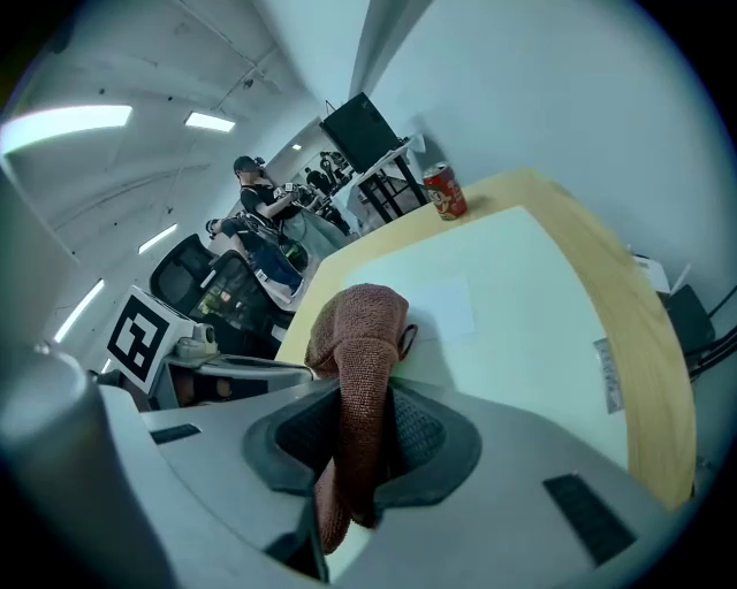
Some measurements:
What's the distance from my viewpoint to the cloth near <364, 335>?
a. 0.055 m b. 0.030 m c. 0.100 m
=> c
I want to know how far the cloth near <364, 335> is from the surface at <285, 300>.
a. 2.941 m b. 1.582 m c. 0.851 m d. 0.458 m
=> a
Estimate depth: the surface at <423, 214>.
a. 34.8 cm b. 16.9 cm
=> a
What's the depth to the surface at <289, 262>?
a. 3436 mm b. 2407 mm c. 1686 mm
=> c
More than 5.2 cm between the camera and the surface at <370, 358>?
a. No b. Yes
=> b
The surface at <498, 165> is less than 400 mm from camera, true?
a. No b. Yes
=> a
